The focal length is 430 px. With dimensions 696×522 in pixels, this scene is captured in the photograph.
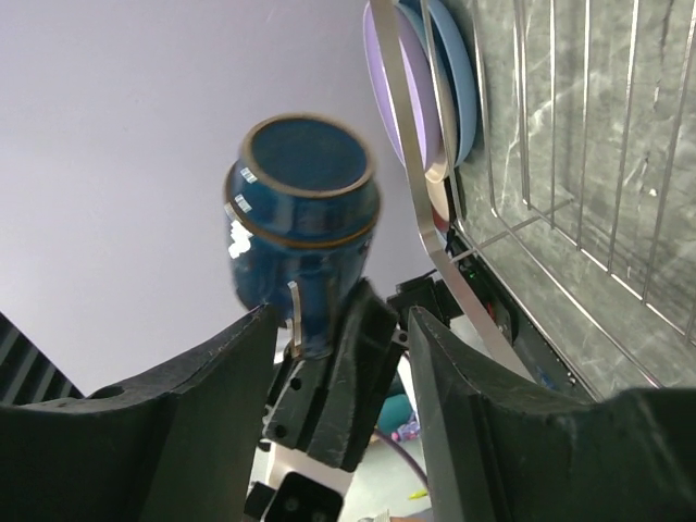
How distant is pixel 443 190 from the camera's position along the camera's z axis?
662 millimetres

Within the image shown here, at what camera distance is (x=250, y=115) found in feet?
2.35

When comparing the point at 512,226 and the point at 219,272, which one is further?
the point at 219,272

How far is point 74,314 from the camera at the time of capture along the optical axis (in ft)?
2.80

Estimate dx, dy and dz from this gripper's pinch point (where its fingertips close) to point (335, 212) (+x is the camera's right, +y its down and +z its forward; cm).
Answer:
(-0.2, -3.5, 0.6)

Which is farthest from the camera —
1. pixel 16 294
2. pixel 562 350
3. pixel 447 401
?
pixel 16 294

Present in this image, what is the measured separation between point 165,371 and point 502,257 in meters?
0.50

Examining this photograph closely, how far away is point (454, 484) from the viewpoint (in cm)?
7.3

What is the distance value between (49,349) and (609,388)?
101.2 centimetres

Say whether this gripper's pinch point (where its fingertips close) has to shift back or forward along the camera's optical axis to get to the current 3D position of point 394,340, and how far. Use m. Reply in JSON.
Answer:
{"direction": "forward", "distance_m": 0.125}

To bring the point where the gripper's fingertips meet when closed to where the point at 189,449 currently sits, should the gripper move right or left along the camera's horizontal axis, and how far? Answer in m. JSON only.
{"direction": "left", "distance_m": 0.023}

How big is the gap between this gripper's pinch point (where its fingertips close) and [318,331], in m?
0.03

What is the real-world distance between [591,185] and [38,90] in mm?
748

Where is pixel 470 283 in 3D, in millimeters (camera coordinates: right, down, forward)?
(165, 35, 620)

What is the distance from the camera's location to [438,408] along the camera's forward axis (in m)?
0.09

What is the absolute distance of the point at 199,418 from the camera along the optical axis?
75 millimetres

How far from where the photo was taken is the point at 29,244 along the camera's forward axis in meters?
0.76

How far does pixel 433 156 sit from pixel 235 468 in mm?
404

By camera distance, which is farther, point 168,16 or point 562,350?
point 168,16

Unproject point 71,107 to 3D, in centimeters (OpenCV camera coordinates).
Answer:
(-43.9, -23.4, 65.1)

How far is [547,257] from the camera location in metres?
0.41

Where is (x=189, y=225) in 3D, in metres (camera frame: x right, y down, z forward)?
(-0.313, -0.062, 0.801)

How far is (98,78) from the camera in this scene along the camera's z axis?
638 mm

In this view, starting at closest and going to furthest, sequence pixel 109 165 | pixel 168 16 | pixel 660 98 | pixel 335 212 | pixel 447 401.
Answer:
pixel 447 401 → pixel 335 212 → pixel 660 98 → pixel 168 16 → pixel 109 165

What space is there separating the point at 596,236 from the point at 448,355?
275 mm

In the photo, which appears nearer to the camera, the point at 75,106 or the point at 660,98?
the point at 660,98

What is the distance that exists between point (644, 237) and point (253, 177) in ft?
0.81
